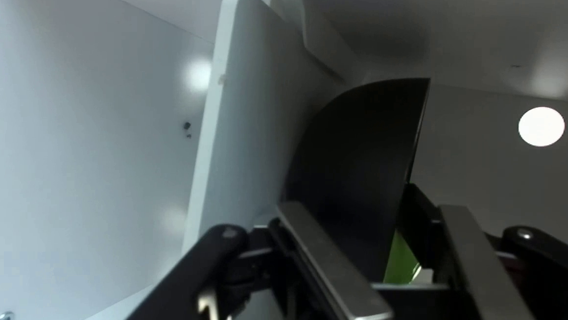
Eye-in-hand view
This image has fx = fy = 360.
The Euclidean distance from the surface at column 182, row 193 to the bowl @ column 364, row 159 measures 24.4 centimetres.
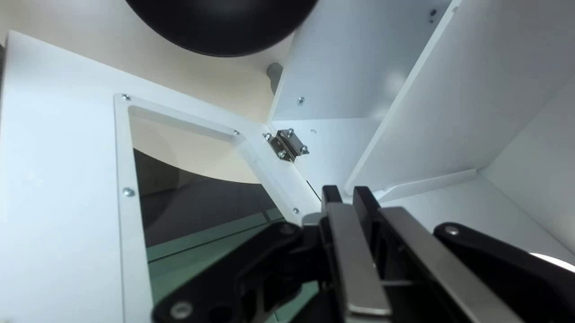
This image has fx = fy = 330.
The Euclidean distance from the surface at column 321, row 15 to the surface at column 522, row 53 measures 18.0 centimetres.
